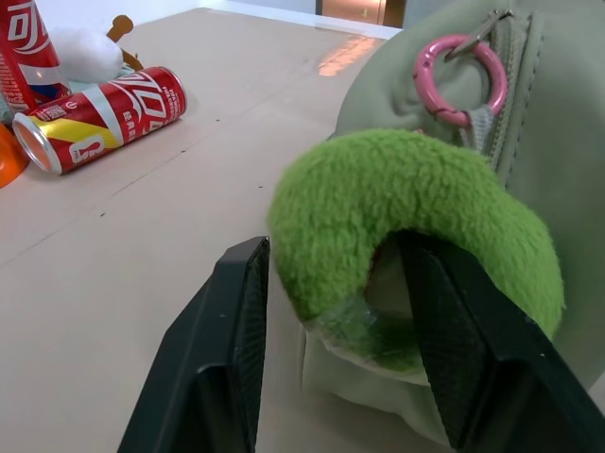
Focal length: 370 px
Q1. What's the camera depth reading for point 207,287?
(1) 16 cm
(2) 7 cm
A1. 2

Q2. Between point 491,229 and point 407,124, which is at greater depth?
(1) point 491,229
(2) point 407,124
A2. 2

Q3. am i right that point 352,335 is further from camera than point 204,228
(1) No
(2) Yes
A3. 1

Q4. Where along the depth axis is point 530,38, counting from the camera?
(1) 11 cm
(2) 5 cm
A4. 1

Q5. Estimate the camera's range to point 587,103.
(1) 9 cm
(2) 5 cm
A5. 1

